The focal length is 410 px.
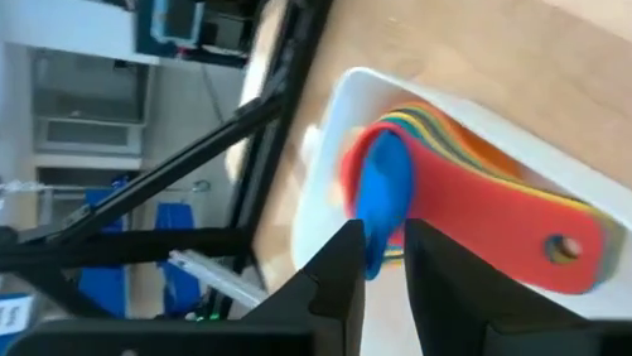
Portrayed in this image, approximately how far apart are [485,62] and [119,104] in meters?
5.36

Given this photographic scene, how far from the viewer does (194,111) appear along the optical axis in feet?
13.30

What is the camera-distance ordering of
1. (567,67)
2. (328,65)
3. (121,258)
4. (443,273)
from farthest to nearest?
(121,258)
(328,65)
(567,67)
(443,273)

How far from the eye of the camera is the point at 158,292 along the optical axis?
11.096ft

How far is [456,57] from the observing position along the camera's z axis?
25.0cm

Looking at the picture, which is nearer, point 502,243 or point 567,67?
point 502,243

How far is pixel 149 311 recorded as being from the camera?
3287 mm

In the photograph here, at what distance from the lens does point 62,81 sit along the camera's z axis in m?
4.69

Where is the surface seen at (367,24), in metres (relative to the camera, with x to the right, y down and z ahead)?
(0.044, -0.129, 0.336)

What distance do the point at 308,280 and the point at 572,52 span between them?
18.5cm

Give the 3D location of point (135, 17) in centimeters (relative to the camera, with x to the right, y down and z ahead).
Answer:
(-94.3, -84.5, 217.0)

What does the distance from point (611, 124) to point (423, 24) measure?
5.73 inches

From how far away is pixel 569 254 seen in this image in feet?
0.55

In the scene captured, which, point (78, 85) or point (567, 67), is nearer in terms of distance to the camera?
point (567, 67)

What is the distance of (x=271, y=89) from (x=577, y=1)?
31.1 cm

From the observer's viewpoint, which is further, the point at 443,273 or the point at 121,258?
the point at 121,258

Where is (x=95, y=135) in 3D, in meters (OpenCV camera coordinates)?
(-2.580, -0.500, 4.927)

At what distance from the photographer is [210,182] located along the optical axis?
3724mm

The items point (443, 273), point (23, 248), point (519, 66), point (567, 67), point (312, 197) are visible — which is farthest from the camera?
point (23, 248)

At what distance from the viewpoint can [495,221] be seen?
0.509 ft

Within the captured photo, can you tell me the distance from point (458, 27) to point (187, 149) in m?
0.32

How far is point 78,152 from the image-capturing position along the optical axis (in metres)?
4.90

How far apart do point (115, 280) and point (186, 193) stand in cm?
112.8
